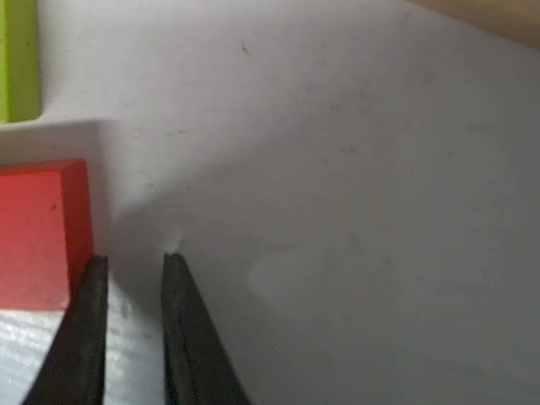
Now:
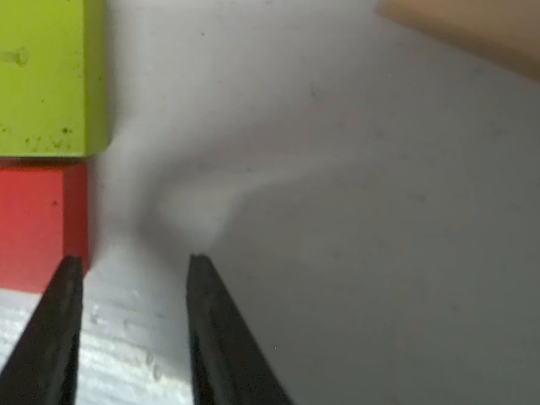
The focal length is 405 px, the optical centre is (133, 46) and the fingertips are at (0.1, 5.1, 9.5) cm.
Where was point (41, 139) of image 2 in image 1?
out of view
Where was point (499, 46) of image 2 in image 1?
out of view
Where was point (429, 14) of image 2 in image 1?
out of view
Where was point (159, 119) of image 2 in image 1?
[91, 84]
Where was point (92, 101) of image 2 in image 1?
[16, 66]
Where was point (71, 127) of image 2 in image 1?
out of view
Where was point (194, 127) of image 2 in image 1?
[126, 91]
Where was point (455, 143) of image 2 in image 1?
[385, 92]
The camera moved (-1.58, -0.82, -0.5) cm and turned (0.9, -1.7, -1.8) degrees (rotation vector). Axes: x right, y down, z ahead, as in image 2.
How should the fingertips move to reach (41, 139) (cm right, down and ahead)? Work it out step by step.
In image 1: out of view, so can't triangulate
Estimated depth ≈ 10.8 cm
Right of the camera ≈ -2.5 cm
Down from the camera ≈ 2.3 cm
From the fingertips = (right, down, depth) − fingertips = (-2.5, 2.3, 10.8) − (0.1, 5.1, 9.5) = (-2.6, -2.8, 1.3) cm
Would closing now pinch that exact spot? no
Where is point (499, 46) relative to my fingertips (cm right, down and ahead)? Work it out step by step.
In image 1: out of view, so can't triangulate
Estimated depth ≈ 8.0 cm
Right of the camera = (x − centre x) × depth / focal length = (499 − 133) × 8.0 / 405 = 7.2 cm
Down from the camera = (y − centre y) × depth / focal length = (46 − 46) × 8.0 / 405 = 0.0 cm
From the fingertips = (right, down, depth) − fingertips = (7.2, 0.0, 8.0) − (0.1, 5.1, 9.5) = (7.1, -5.1, -1.5) cm
Would closing now pinch that exact spot? no
